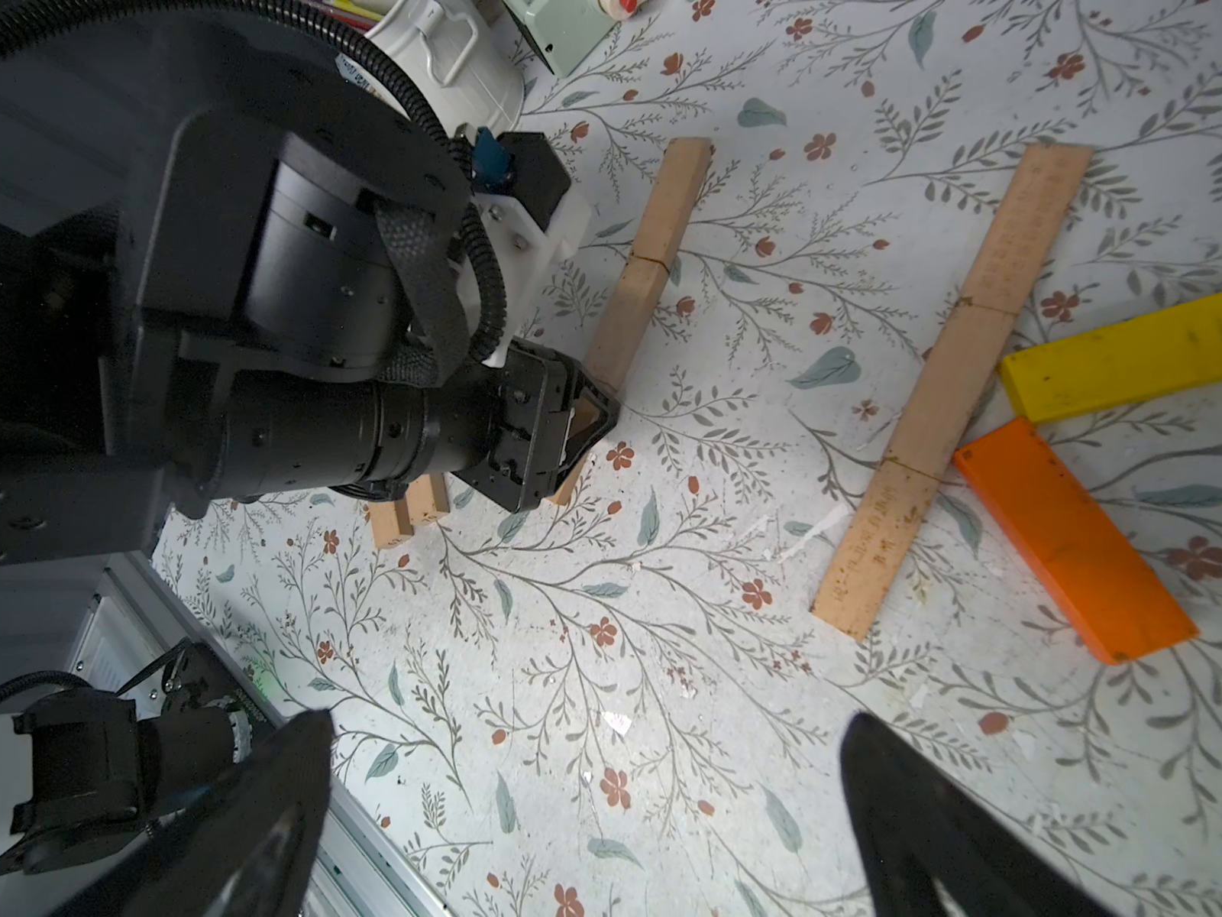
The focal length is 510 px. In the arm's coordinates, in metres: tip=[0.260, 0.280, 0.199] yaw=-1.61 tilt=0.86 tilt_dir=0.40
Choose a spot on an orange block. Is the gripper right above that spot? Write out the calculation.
Orange block: pixel (1119, 606)
Going straight down, the gripper lands at: (760, 663)
Error right in the picture ≈ 0.134 m
Error up in the picture ≈ 0.025 m
Picture right, in the arm's axes = (cos(yaw), sin(yaw)) = (cos(-1.61), sin(-1.61)) = (-0.039, -0.999)
Picture up, in the arm's axes = (-sin(yaw), cos(yaw)) = (0.999, -0.039)
Move = error right × picture right + error up × picture up = 0.134 × (-0.039, -0.999) + 0.025 × (0.999, -0.039) = (0.020, -0.135) m
New position = tip + move = (0.260, 0.280) + (0.020, -0.135) = (0.280, 0.145) m
Distance to move = √(0.020² + (-0.135)²) = 0.136 m
Lined up (within 0.02 m)? 0.136 ≥ 0.02, so no
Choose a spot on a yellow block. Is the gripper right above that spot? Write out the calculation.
Yellow block: pixel (1073, 364)
Going straight down, the gripper lands at: (760, 663)
Error right in the picture ≈ 0.138 m
Error up in the picture ≈ 0.113 m
Picture right, in the arm's axes = (cos(yaw), sin(yaw)) = (cos(-1.61), sin(-1.61)) = (-0.039, -0.999)
Picture up, in the arm's axes = (-sin(yaw), cos(yaw)) = (0.999, -0.039)
Move = error right × picture right + error up × picture up = 0.138 × (-0.039, -0.999) + 0.113 × (0.999, -0.039) = (0.108, -0.142) m
New position = tip + move = (0.260, 0.280) + (0.108, -0.142) = (0.368, 0.138) m
Distance to move = √(0.108² + (-0.142)²) = 0.178 m
Lined up (within 0.02 m)? 0.178 ≥ 0.02, so no
